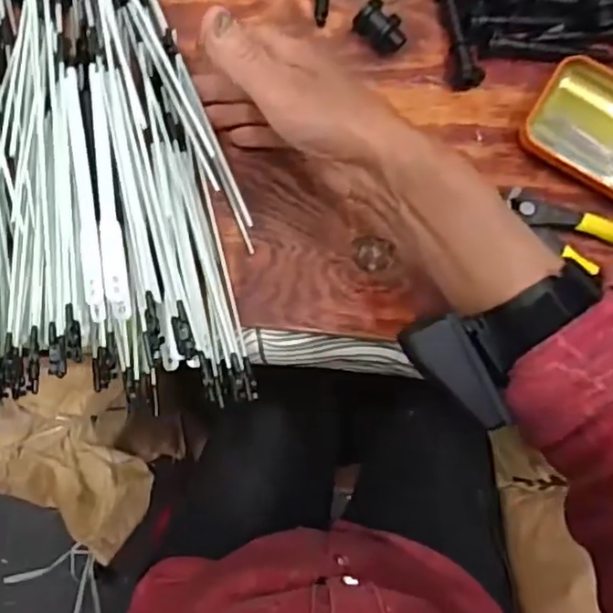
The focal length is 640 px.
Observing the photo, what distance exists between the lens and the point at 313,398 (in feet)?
2.261

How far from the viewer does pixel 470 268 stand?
370 mm

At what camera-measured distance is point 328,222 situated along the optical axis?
0.469 m

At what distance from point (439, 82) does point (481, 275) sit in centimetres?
19.7

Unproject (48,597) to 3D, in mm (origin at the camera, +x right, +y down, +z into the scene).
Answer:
(-465, 524, 1064)

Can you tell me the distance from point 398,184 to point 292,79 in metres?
0.081

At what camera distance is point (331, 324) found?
1.498ft

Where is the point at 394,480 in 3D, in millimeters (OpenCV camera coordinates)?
(90, 199, 752)

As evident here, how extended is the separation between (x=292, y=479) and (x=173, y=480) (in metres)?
0.471

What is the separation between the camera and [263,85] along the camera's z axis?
0.357 metres

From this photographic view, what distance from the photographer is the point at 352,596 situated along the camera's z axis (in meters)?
0.331

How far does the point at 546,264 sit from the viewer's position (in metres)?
0.361

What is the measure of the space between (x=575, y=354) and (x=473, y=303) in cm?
5.6

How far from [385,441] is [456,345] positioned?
1.323ft

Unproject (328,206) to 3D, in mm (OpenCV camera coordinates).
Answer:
(10, -69, 471)

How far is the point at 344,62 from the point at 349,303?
18.5 cm

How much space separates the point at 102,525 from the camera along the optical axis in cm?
82.0

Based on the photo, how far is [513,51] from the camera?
0.505 meters
